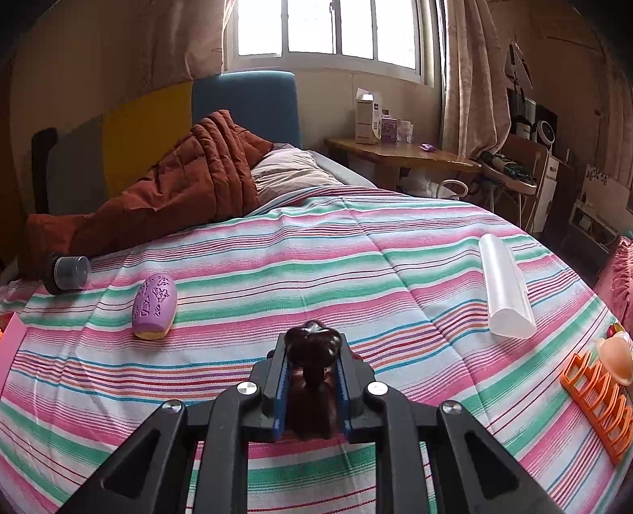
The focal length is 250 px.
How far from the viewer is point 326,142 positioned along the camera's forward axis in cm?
109.2

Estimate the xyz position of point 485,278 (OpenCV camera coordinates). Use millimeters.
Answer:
(179, 20, 218)

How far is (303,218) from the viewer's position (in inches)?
13.54

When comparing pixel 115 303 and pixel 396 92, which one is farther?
pixel 396 92

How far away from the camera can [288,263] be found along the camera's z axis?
25.4 cm

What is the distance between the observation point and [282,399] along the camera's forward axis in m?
0.074

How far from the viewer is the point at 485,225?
1.148 ft

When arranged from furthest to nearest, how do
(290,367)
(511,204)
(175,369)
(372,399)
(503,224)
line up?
(511,204) > (503,224) > (175,369) > (290,367) > (372,399)

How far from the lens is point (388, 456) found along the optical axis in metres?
0.046

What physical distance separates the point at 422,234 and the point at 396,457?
0.309 meters

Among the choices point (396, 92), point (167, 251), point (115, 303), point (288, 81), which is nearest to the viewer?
point (115, 303)

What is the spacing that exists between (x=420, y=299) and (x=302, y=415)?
15.5cm

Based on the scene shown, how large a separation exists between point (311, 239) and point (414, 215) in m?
0.183

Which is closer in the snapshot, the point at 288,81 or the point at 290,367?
the point at 290,367

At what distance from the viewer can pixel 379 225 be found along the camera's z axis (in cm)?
33.3

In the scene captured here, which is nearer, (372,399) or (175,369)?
(372,399)

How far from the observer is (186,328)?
17.9cm

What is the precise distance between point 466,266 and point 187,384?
293 mm

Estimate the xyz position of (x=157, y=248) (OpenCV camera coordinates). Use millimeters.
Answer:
(-214, -15, 286)

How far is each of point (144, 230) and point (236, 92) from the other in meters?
0.676

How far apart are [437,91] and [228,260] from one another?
1.603m

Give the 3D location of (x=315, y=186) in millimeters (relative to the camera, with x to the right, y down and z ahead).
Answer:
(-2, -129, 440)

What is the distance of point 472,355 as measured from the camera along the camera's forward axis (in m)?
0.150
